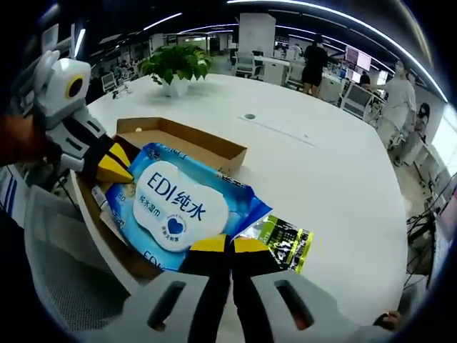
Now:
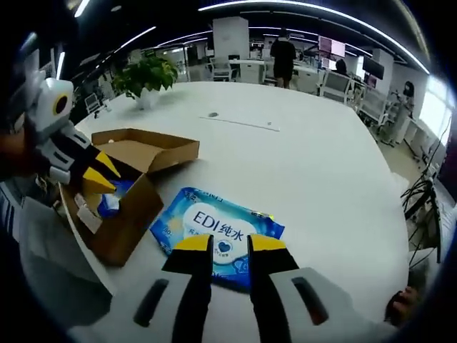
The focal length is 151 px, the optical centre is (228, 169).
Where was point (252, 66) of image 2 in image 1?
[277, 65]
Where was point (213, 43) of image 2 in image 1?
[238, 36]
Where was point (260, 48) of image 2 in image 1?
[285, 48]
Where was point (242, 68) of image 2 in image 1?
[266, 67]
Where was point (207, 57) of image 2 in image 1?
[230, 50]
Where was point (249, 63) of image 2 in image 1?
[274, 63]
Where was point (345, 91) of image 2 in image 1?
[365, 105]
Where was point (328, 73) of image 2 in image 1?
[351, 86]
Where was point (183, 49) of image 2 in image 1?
[205, 39]
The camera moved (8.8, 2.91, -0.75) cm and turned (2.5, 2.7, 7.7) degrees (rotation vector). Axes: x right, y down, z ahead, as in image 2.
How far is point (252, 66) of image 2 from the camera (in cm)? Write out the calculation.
Same point in image 1: (277, 65)
Lens distortion: too large to triangulate
Estimated depth ≈ 247.7 cm
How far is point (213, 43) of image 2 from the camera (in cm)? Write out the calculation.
Same point in image 1: (238, 36)
Lens distortion: too large to triangulate
Estimated depth ≈ 415.0 cm
